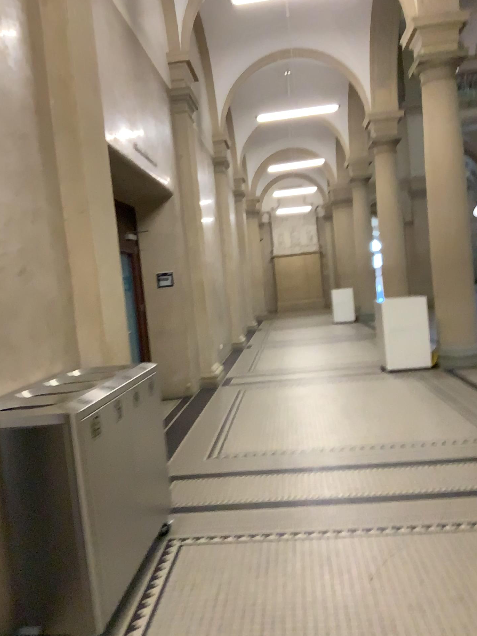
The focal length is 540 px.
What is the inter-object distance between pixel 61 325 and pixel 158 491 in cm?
115

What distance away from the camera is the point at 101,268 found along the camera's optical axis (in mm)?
3544

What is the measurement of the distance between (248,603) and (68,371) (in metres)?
1.68

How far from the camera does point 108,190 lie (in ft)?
12.2

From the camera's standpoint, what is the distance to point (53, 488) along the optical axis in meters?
2.06

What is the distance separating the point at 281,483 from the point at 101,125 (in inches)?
112

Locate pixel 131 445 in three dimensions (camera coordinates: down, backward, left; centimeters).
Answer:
(63, -265, 53)

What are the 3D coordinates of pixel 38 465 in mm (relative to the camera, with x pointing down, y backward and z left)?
(569, -2069, 770)

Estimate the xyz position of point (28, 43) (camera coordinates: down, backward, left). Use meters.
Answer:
(-1.62, -3.16, 1.24)

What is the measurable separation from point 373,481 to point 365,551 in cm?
97

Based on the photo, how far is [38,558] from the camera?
210cm

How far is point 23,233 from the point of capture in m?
2.91

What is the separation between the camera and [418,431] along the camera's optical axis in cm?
457

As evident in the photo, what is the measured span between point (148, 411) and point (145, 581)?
2.74 ft

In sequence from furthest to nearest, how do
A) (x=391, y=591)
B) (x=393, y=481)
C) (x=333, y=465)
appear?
(x=333, y=465) → (x=393, y=481) → (x=391, y=591)

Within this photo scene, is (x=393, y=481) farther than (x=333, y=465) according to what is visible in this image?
No

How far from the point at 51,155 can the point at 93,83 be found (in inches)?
28.7

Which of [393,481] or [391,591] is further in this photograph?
[393,481]

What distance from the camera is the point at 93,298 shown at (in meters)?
3.51

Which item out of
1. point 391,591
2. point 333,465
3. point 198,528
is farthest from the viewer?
point 333,465

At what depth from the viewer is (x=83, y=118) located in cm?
364

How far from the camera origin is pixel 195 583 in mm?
2608
